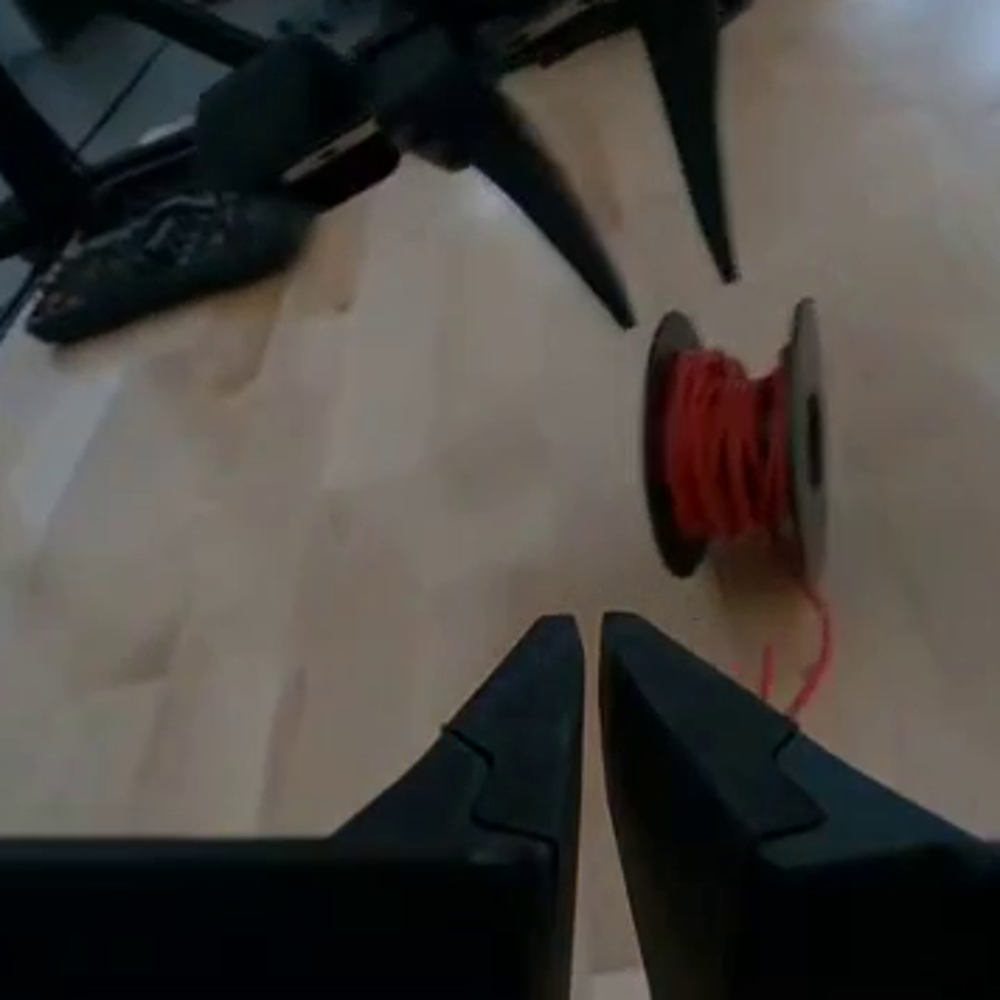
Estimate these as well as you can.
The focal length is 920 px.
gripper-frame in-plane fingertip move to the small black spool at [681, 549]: 33 mm to the right, then 34 mm down
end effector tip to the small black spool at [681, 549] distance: 119 mm
